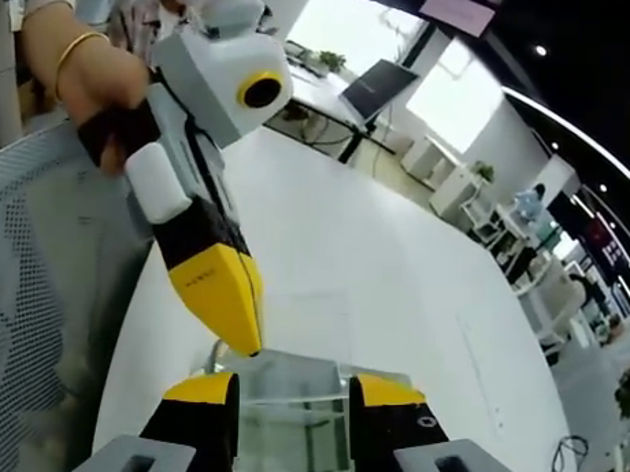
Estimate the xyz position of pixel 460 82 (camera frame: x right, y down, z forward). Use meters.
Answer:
(2.639, -2.743, 4.180)

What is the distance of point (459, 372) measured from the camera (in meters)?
0.41

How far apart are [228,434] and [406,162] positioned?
500.7 centimetres

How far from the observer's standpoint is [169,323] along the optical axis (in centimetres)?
23.5

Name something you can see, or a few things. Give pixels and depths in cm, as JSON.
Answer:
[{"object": "divider", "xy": [308, 320], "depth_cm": 33.2}]

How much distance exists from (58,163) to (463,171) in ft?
13.37

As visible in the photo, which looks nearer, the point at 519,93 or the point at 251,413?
the point at 251,413

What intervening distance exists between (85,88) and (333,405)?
30.5 centimetres

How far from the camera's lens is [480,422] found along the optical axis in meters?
0.35

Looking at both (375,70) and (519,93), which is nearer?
(375,70)

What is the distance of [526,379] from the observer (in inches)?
21.06

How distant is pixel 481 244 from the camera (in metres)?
3.14

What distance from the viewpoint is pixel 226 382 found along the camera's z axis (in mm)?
93

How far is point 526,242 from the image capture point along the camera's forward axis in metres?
3.13

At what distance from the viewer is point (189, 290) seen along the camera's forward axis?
0.10 metres

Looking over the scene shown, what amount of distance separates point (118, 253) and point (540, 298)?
227.9 centimetres

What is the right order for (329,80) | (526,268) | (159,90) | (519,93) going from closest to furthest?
(159,90) < (329,80) < (526,268) < (519,93)

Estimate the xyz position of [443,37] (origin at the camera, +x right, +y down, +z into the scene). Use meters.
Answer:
(2.254, -3.413, 3.760)
